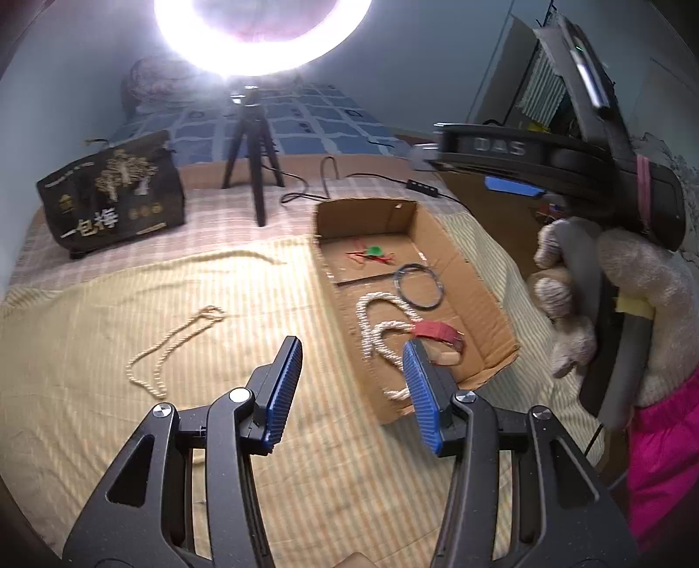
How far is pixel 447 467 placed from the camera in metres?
0.206

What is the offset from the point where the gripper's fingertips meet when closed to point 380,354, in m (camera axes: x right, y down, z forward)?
(0.032, 0.046, 0.137)

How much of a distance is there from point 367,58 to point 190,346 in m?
1.727

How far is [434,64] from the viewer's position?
1.338 m

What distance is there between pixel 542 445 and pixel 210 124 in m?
0.897

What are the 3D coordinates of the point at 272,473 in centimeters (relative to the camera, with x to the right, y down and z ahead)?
(-6.8, 17.2, 18.1)

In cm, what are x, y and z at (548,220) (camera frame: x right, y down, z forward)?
(123.5, -34.4, 131.9)

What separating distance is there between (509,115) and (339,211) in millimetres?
1940

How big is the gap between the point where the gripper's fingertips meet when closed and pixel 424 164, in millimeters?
120

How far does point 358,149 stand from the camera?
643mm

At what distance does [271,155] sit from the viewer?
39.1 cm

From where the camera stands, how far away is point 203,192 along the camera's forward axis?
0.400m

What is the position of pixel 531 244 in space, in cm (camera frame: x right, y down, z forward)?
(93.9, -16.2, 116.5)

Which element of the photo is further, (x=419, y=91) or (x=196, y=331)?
(x=419, y=91)

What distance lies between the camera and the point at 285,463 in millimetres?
190

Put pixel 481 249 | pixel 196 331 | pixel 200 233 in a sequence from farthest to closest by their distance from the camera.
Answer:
pixel 481 249 > pixel 200 233 > pixel 196 331

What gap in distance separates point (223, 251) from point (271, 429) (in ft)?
0.968

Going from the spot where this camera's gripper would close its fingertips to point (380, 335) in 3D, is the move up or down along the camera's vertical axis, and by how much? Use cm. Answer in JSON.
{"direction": "down", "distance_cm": 3.0}

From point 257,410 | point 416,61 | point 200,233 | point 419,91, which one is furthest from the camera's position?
point 419,91

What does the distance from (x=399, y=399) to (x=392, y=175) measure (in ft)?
1.515

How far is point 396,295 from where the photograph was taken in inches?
13.05

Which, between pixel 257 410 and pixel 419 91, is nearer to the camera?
pixel 257 410

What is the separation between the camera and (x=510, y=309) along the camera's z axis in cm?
36.3

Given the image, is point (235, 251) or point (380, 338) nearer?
point (380, 338)

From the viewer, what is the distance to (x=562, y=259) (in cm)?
11.9

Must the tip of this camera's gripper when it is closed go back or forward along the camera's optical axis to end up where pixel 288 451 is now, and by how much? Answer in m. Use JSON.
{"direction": "forward", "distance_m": 0.068}
